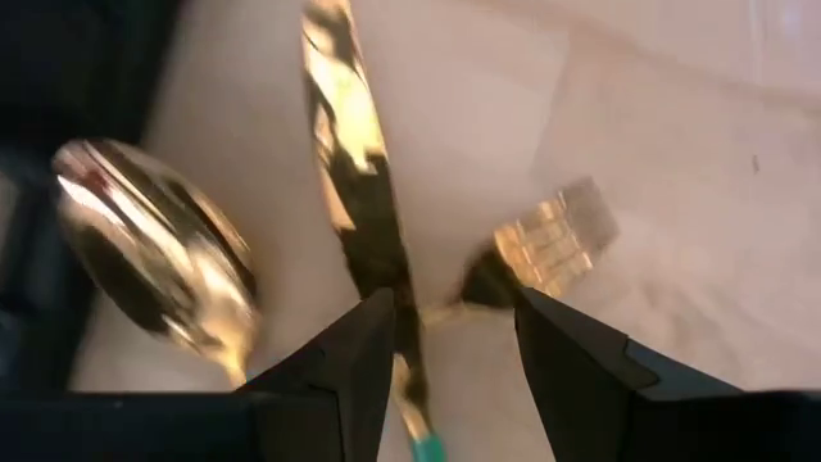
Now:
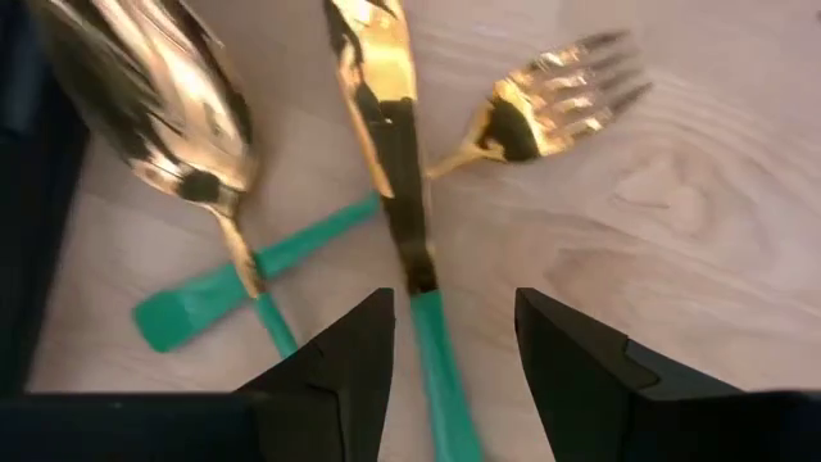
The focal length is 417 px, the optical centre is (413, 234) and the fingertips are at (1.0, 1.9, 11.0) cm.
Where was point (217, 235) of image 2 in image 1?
[224, 381]
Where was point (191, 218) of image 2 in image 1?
[200, 368]
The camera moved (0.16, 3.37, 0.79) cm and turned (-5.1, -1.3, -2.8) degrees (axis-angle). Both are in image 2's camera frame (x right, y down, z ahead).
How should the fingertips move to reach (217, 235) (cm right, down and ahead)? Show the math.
In image 1: (224, 381)
Lens distortion: small
Without the rotation = (224, 381) rotated by (5.1, 1.3, 2.8) degrees = (234, 330)
Disparity in y = 330 - 235 = 95 px
Pixels from centre = 330 - 234 = 96 px
Depth = (focal length × move down - pixels from centre × move ahead) / disparity = (417 × 3.37 - 96 × 0.79) / 95 = (1405.29 - 75.84) / 95 = 1329.45 / 95 = 14.0 cm
Right of the camera = (x - centre x) × depth / focal length = (217 - 413) × 14.0 / 417 = -6.6 cm
Down from the camera = (y - centre y) × depth / focal length = (235 - 234) × 14.0 / 417 = 0.0 cm
From the fingertips = (right, down, depth) - fingertips = (-6.6, 0.0, 14.0) - (1.0, 1.9, 11.0) = (-7.6, -1.9, 3.0) cm
Would closing now pinch that exact spot? no
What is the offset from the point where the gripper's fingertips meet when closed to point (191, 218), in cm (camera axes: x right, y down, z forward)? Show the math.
In image 1: (200, 368)
Lens distortion: small
Without the rotation = (200, 368) rotated by (5.1, 1.3, 2.8) degrees = (211, 317)
Disparity in y = 317 - 218 = 99 px
Pixels from centre = 317 - 234 = 83 px
Depth = (focal length × move down - pixels from centre × move ahead) / disparity = (417 × 3.37 - 83 × 0.79) / 99 = (1405.29 - 65.57) / 99 = 1339.72 / 99 = 13.5 cm
Right of the camera = (x - centre x) × depth / focal length = (191 - 413) × 13.5 / 417 = -7.2 cm
Down from the camera = (y - centre y) × depth / focal length = (218 - 234) × 13.5 / 417 = -0.5 cm
From the fingertips = (right, down, depth) - fingertips = (-7.2, -0.5, 13.5) - (1.0, 1.9, 11.0) = (-8.2, -2.4, 2.5) cm
Would closing now pinch that exact spot? no
